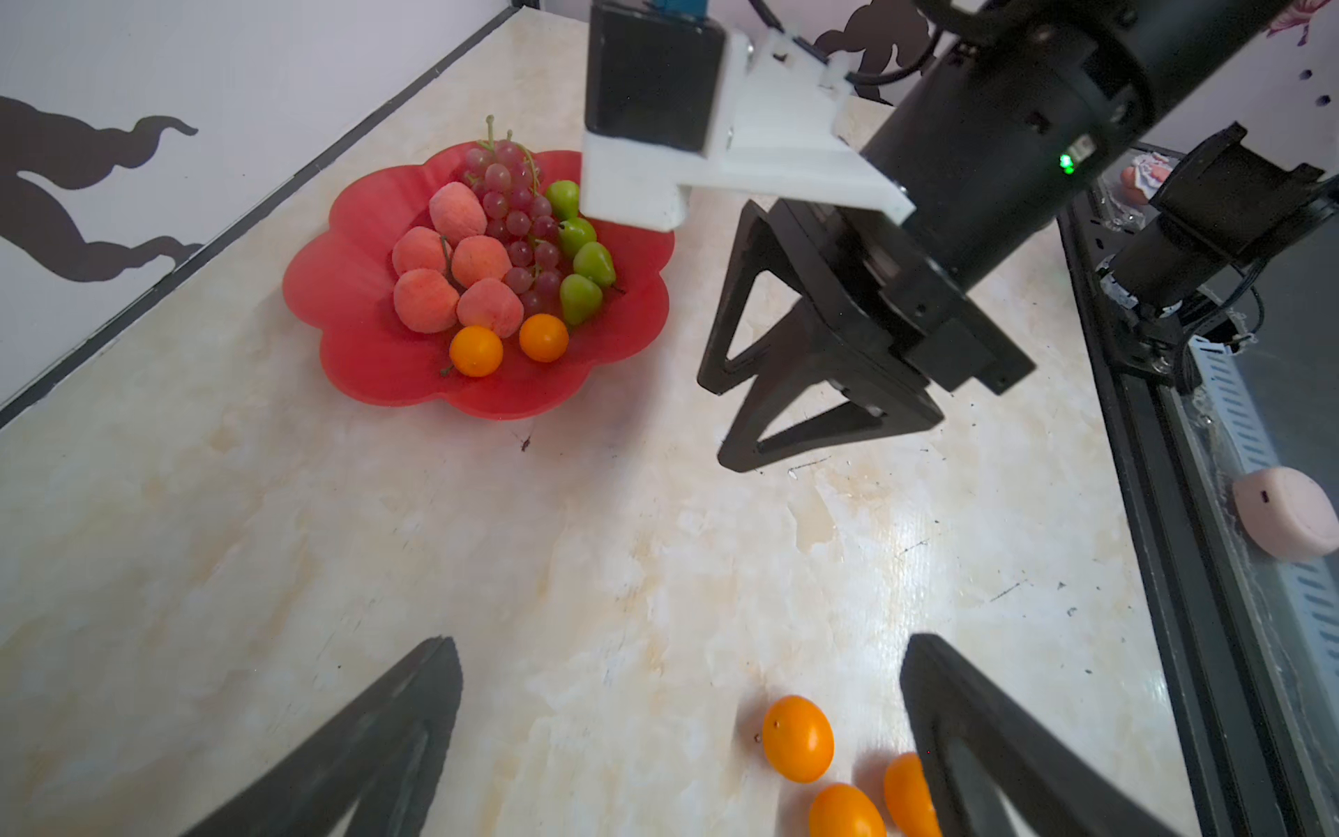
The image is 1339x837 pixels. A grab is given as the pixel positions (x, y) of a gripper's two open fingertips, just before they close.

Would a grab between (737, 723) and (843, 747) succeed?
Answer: Yes

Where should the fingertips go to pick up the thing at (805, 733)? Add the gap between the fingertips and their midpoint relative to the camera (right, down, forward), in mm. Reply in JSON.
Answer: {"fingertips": [[787, 672], [794, 811]], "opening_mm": 54, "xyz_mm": [57, 161, 235]}

